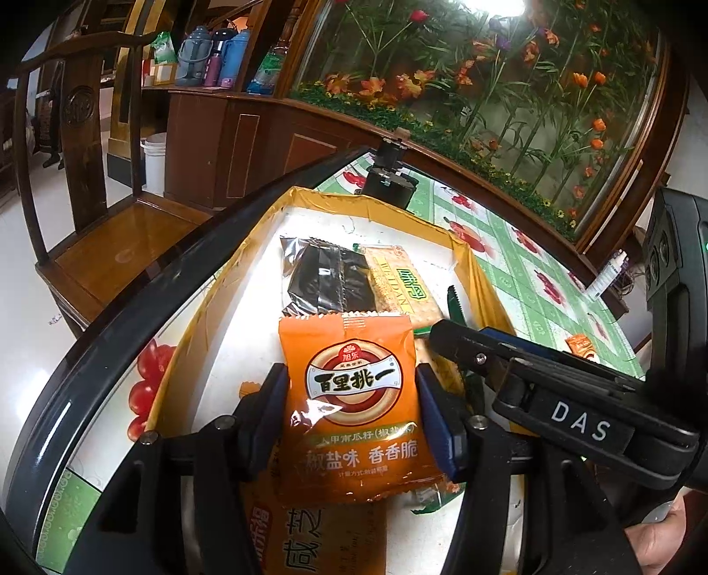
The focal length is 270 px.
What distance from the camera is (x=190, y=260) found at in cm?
17.3

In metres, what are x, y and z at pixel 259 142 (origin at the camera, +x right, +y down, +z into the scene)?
(-0.475, -0.801, 1.181)

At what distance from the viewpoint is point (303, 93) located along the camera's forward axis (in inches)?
41.23

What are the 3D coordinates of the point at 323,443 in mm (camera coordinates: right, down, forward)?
(-12, 59, 99)

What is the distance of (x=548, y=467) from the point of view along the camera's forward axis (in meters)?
0.050

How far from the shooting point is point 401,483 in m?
0.092

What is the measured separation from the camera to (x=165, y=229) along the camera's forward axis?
54.7 centimetres

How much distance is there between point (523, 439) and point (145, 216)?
2.694 feet

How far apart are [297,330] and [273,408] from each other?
0.041 meters

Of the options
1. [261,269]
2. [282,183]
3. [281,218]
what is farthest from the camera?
[282,183]

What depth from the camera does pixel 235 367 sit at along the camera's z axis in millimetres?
134

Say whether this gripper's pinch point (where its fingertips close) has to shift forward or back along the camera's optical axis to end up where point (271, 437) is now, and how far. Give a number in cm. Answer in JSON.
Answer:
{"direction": "back", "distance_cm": 4.6}

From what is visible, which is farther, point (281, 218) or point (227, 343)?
point (281, 218)

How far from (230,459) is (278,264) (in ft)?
0.509

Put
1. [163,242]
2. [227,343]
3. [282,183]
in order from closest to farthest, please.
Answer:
[227,343] → [282,183] → [163,242]

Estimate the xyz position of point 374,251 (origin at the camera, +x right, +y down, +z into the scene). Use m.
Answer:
(0.019, -0.038, 0.225)

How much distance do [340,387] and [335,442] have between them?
2.4 cm

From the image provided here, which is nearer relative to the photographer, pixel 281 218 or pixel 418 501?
pixel 418 501

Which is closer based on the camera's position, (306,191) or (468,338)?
(468,338)

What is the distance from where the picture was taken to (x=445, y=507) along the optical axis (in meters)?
0.111

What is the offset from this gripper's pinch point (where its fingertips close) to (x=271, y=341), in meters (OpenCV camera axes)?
(-0.047, -0.009, 0.023)

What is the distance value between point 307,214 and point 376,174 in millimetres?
101

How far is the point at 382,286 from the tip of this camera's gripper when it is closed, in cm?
8.3

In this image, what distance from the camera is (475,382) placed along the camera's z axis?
150 millimetres

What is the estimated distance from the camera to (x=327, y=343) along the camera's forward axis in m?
0.122

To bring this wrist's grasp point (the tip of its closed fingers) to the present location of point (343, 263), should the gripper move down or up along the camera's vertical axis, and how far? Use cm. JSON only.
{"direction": "up", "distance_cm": 5.8}

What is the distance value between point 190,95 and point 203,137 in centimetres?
26.4
